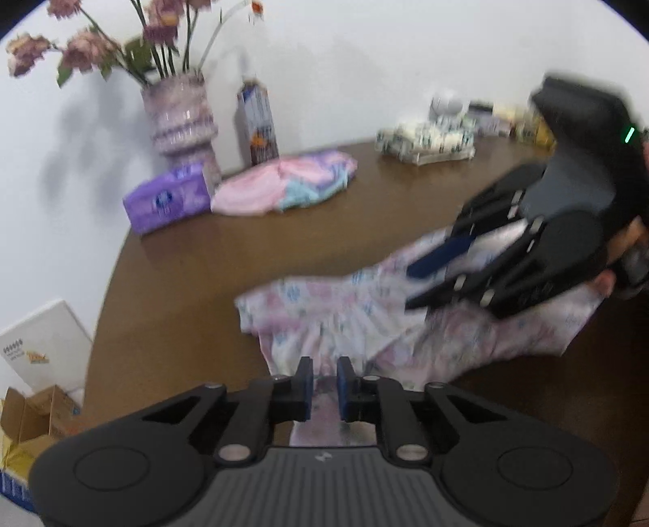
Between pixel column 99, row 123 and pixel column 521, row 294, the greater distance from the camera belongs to pixel column 99, row 123.
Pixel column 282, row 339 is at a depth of 0.20 m.
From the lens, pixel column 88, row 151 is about 0.46 m away.
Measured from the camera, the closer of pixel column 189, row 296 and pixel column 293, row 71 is pixel column 189, row 296.
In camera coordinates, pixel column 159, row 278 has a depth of 0.31 m.
